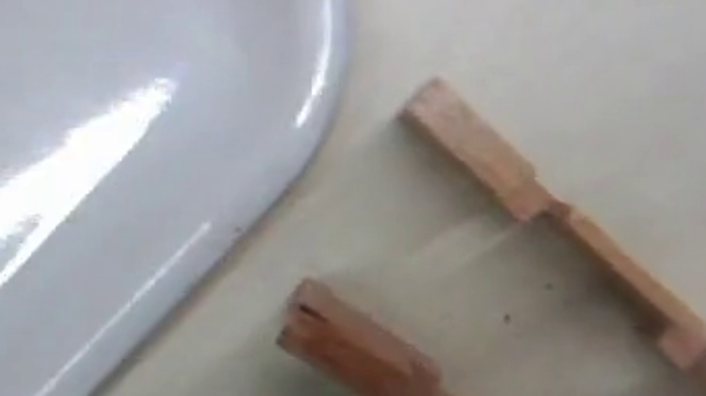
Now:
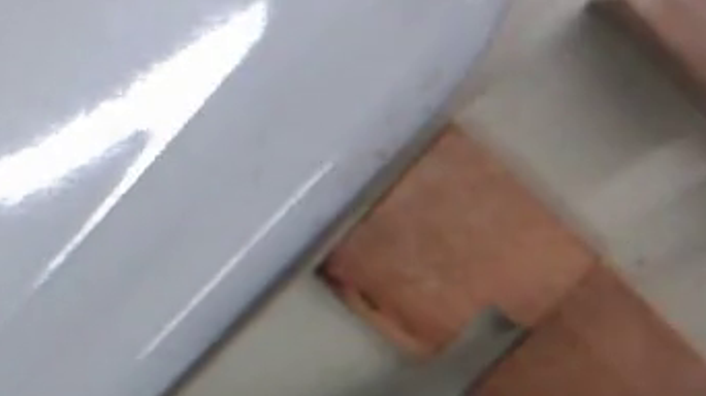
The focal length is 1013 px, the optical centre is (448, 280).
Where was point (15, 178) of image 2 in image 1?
out of view
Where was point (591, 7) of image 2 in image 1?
[398, 119]
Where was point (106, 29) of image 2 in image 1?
[11, 135]
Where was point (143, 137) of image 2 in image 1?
[40, 220]
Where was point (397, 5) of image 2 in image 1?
[248, 116]
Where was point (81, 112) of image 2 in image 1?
out of view
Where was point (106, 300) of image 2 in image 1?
[5, 354]
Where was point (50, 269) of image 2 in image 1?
out of view
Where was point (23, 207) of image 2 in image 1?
out of view
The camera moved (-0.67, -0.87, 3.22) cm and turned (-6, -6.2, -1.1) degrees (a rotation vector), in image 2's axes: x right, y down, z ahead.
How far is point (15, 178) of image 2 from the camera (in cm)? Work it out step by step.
In image 1: out of view, so can't triangulate
Estimated depth ≈ 12.2 cm
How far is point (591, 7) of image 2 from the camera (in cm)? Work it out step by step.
In image 1: (398, 119)
Lens distortion: small
With the camera's turn undone = (398, 119) rotated by (6, 6.2, 1.1) degrees = (512, 8)
Disparity in x = 512 - 591 = -79 px
Pixels from centre = 512 - 448 = 64 px
Depth = (focal length * move right - pixels from centre * move ahead) / disparity = (1013 * (-0.67) - 64 * 3.22) / (-79) = (-678.71 - 206.08) / (-79) = -884.79 / (-79) = 11.2 cm
